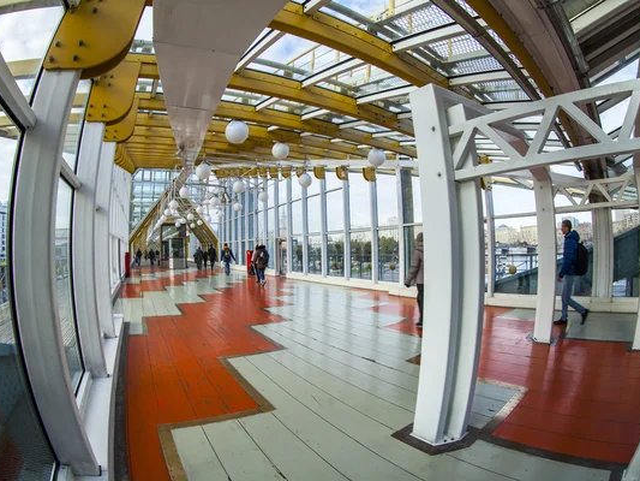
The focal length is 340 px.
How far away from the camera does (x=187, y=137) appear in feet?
13.5

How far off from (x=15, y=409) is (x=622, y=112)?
9.12 metres

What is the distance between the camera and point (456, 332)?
2.36 m

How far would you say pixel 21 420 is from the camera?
147 cm

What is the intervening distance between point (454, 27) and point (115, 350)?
535 cm

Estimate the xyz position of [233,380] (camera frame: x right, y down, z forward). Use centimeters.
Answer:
(-87, 140, 333)

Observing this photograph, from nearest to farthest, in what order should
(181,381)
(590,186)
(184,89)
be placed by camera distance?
(184,89), (181,381), (590,186)

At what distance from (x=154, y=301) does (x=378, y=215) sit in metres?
7.56

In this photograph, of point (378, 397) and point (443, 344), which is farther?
point (378, 397)

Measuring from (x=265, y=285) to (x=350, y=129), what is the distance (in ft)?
21.9

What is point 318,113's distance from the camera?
662 centimetres

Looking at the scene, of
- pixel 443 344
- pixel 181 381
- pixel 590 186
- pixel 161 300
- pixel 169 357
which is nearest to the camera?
pixel 443 344

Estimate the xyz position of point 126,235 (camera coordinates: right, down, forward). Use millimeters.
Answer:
(-10071, -286, 17058)

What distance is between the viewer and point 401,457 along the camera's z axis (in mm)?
2110

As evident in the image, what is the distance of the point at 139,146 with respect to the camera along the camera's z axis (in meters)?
8.50

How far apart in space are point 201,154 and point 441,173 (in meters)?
9.06

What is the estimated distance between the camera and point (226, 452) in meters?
2.14

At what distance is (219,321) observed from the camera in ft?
20.0

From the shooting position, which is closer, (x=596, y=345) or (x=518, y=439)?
(x=518, y=439)

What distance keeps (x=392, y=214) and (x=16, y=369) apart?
10579 mm

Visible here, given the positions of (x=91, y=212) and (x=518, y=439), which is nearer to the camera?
(x=518, y=439)

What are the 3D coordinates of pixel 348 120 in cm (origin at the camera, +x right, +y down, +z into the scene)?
(63, -264, 743)

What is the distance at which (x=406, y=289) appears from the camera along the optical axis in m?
9.39
